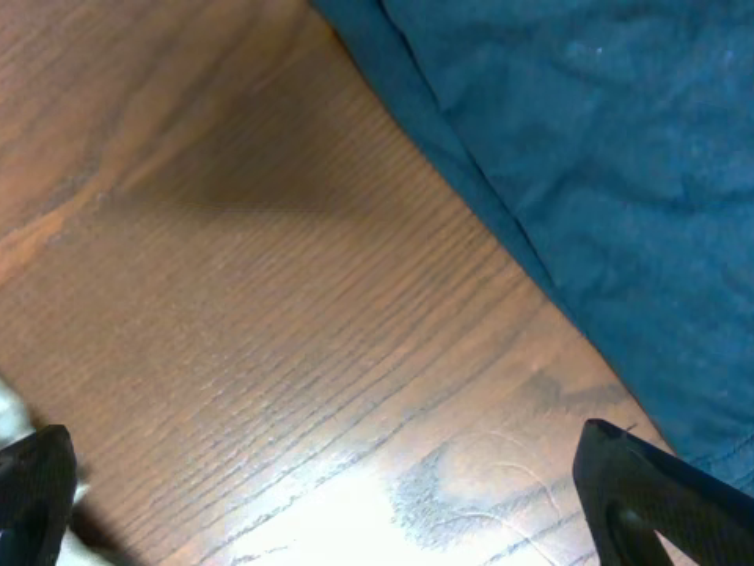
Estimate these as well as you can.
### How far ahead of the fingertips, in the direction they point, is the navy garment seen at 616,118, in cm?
Around 16.8 centimetres to go.

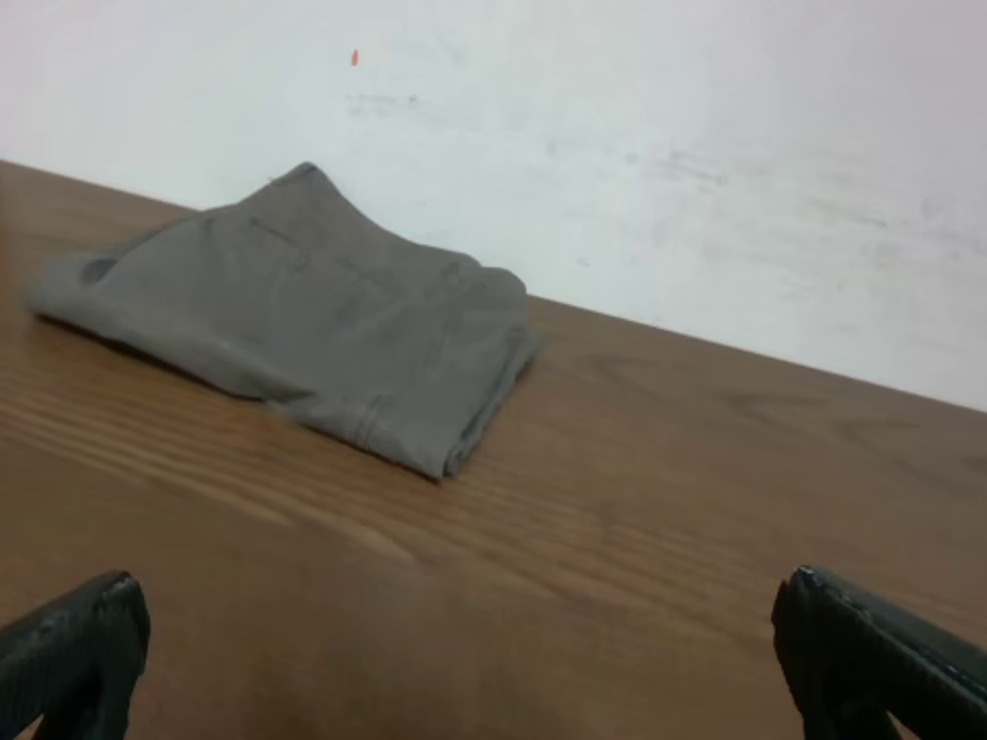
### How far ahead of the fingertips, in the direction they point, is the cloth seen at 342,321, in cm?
Around 34.2 centimetres to go.

